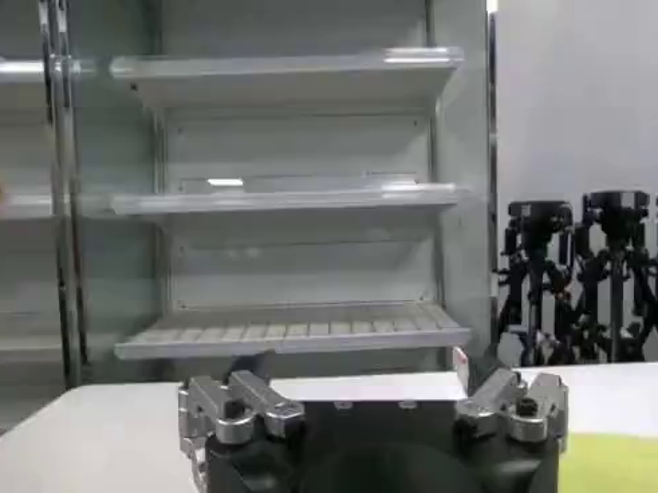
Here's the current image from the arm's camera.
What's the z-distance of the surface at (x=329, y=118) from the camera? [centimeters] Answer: 148 cm.
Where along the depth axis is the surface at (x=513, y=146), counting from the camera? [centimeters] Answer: Maybe 168 cm.
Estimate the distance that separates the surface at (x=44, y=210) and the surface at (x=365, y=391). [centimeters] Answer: About 90 cm.
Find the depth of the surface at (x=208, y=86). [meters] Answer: I'd say 1.24 m.
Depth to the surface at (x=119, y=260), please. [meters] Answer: Depth: 1.20 m.
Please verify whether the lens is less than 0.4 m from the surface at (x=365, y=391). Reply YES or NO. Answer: NO
